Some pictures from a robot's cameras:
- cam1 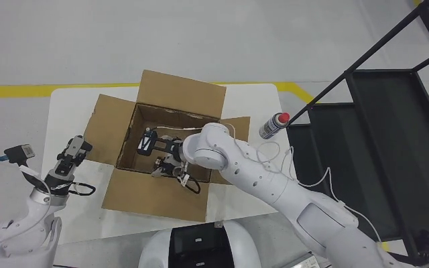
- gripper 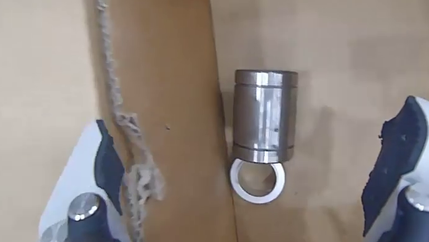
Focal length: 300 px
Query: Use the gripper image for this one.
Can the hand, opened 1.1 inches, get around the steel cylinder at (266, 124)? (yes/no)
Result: no
